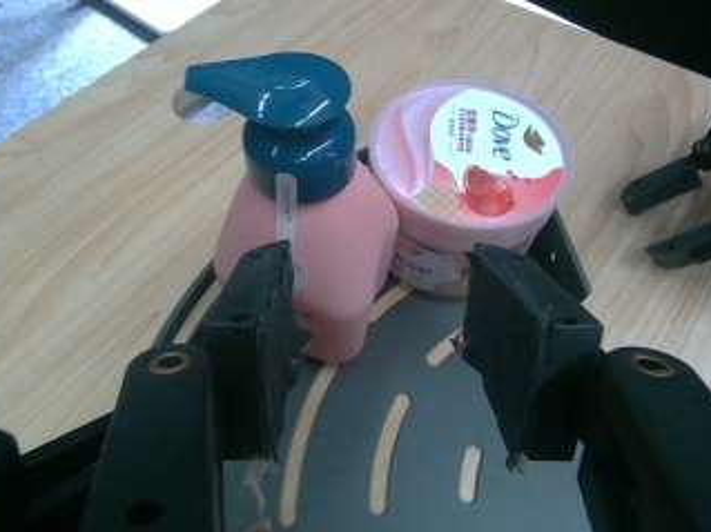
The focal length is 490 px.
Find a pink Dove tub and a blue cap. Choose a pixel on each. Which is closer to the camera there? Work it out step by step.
Pink Dove tub: at (469, 150), depth ≈ 23.1 cm
Blue cap: at (286, 90), depth ≈ 14.2 cm
Compare the depths: 14.2 < 23.1
Closer to the camera: blue cap
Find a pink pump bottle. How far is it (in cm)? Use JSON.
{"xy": [310, 201], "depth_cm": 16.2}
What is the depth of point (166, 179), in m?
0.319
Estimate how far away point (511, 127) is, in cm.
23.9
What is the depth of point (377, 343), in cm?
25.7
